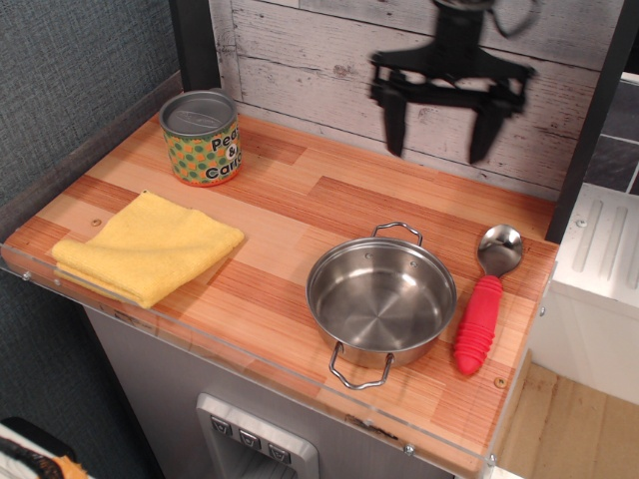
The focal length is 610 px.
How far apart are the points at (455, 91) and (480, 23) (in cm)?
5.2
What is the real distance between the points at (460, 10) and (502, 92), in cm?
6.8
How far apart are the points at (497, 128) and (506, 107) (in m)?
0.01
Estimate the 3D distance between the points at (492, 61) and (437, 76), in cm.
4.0
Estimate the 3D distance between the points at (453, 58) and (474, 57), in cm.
1.2
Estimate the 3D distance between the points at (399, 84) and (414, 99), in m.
0.01
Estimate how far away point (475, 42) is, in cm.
36.1
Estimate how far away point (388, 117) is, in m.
0.40
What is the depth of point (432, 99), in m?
0.40
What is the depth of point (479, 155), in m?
0.41
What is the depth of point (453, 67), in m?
0.37
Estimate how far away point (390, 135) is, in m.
0.41
